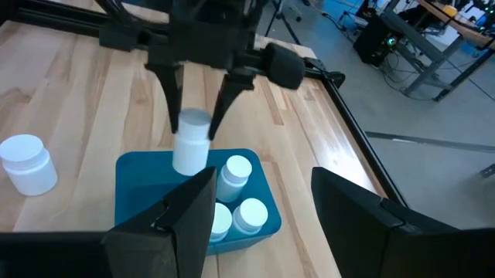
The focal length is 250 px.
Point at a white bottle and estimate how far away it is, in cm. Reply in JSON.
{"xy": [236, 170], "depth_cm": 33.0}
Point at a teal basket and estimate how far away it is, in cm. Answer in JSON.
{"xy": [148, 177], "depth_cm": 34.3}
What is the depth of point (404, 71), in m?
3.45
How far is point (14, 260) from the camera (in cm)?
3.4
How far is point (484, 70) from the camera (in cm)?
440.7
